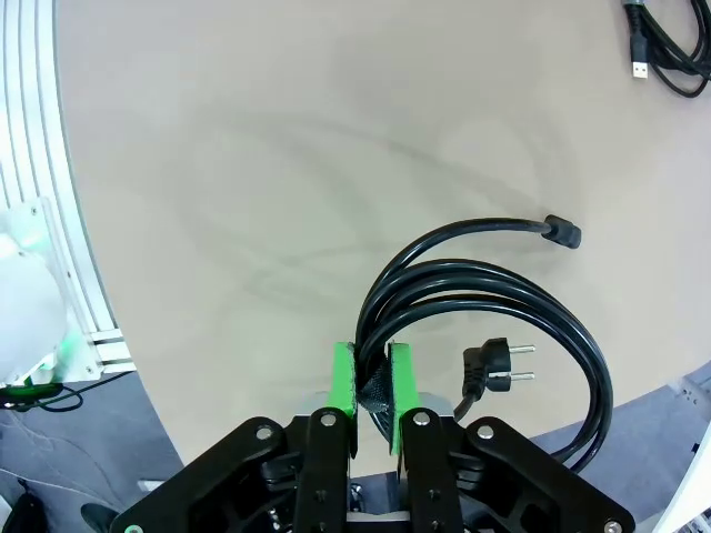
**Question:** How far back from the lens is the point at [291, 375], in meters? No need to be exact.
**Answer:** around 0.30m

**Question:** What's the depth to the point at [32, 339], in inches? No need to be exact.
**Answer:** around 14in

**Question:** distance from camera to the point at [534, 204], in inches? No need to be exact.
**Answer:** around 10in

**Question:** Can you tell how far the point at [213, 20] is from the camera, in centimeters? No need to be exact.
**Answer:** around 21cm

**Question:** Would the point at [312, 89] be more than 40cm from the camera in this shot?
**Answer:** no

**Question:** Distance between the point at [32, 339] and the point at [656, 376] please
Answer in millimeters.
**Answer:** around 684mm

